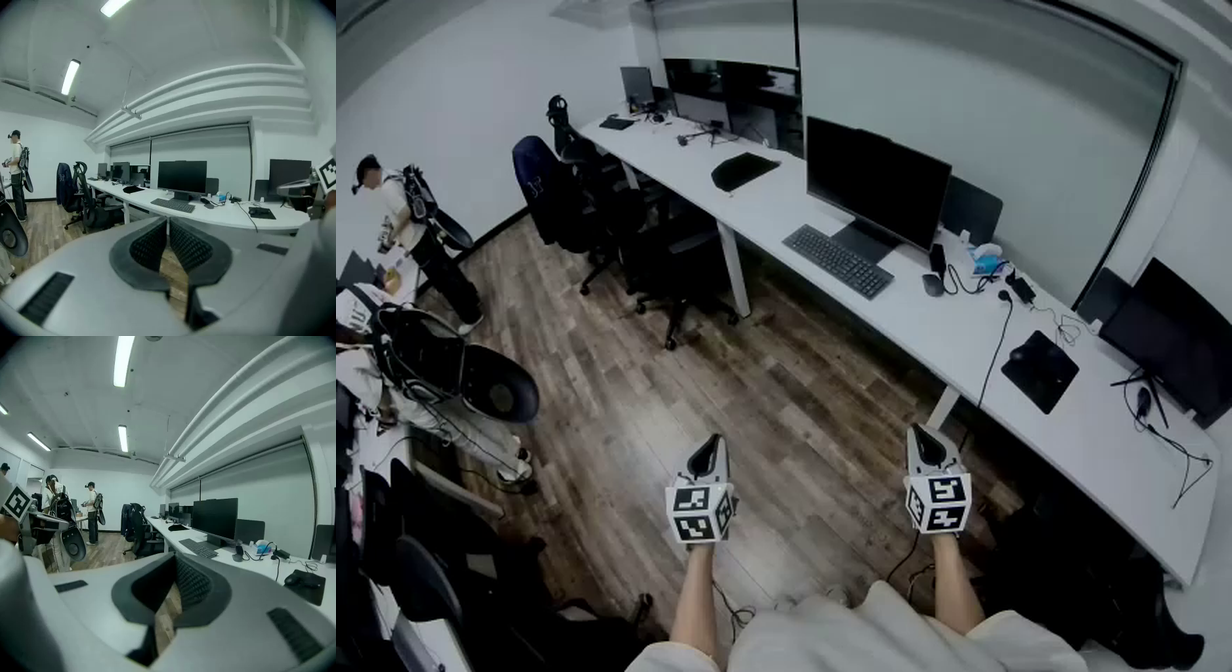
(1) Give the depth of the keyboard seen at <199, 547> relative to the camera. Give it in meters.
Solution: 0.8 meters from the camera.
(2) How far off is point <243, 503> from the keyboard seen at <199, 547> (meters)?
Solution: Close to 0.8 meters.
(3) Would point <107, 519> be more than 2 meters from the camera in this shot? Reply YES or NO.
Solution: YES
(4) For this image, determine the depth of point <216, 536>. Give it in meters.
Solution: 0.8 meters from the camera.
(5) Work out how far point <154, 509> is from the camera's viewpoint. Give it in meters.
Solution: Somewhere near 4.5 meters.
(6) Work out whether point <159, 502> or point <243, 503> is the more distant one.
Solution: The more distant is point <159, 502>.
(7) Work out how far point <173, 488> is from the camera's viewpoint. Give it in meters.
Solution: Approximately 3.6 meters.
